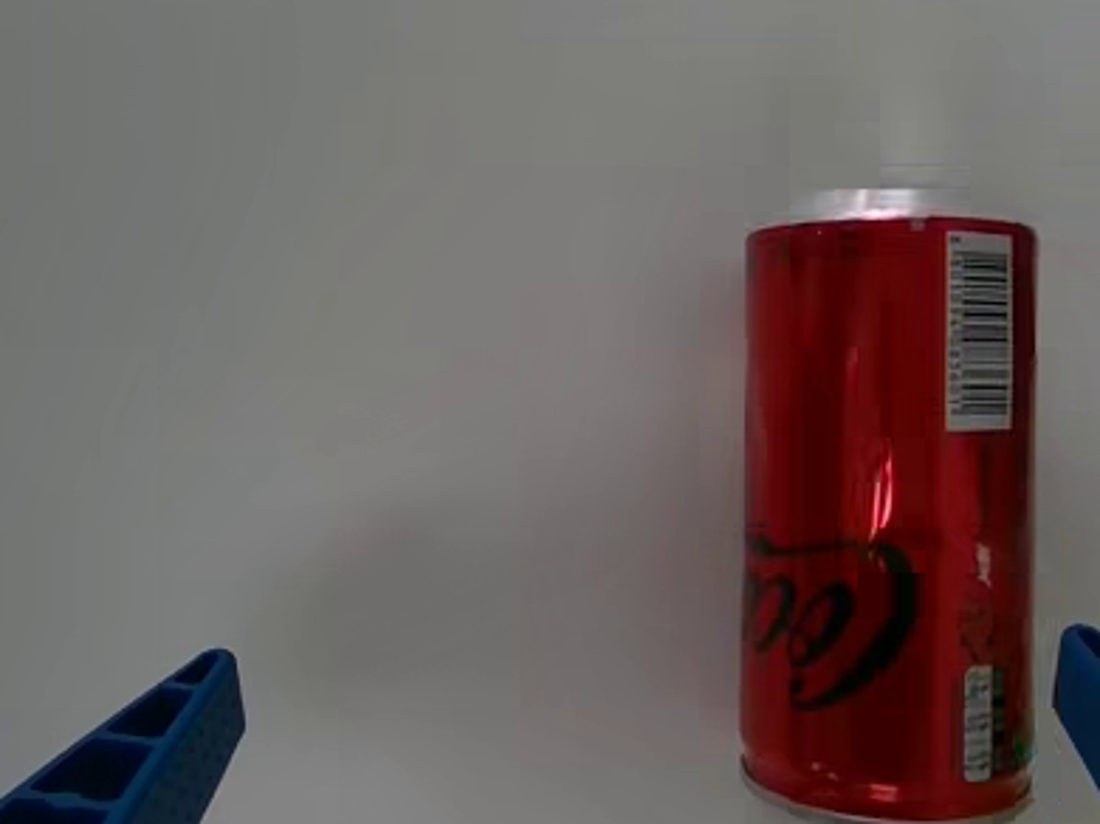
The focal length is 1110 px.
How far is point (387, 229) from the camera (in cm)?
21.5
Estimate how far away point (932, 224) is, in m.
0.179
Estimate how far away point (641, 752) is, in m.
0.221
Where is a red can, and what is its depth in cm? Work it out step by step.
Pixel: (892, 382)
Endpoints: (749, 506), (1031, 508)
Size in pixels = √((1031 − 749)² + (508 − 506)²) = 282 px
True size ≈ 4.8 cm
Distance = focal length × true size / size in pixels = 1110 × 4.8 / 282 = 18.9 cm
